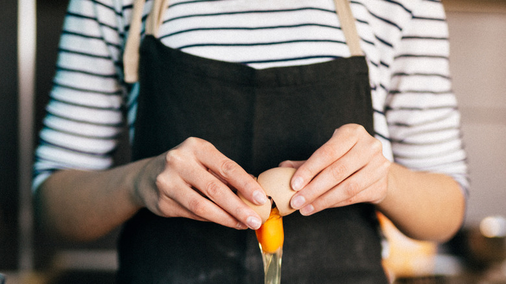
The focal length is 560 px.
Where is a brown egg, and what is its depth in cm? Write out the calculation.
Location: (274, 191)
Edges: (262, 223), (286, 167)
Span in pixels = √((286 − 262)² + (223 − 167)²) = 61 px
Physical span ≈ 7.0 cm
Distance from the camera = focal length × physical span / span in pixels = 560 × 7.0 / 61 = 64.3 cm
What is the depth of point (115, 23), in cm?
77.8
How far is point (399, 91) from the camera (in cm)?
79.8
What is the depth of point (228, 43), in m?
0.749
